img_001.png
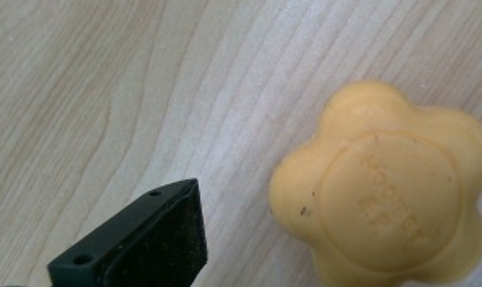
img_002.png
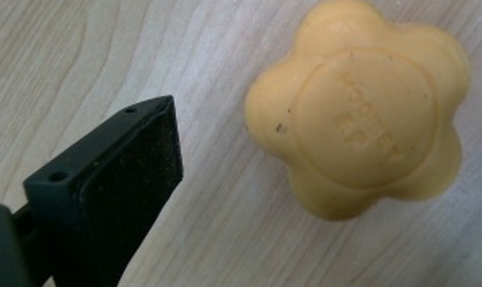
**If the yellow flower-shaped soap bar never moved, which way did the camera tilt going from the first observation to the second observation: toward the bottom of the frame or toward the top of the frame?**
Toward the bottom of the frame

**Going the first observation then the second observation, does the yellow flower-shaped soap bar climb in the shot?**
Yes

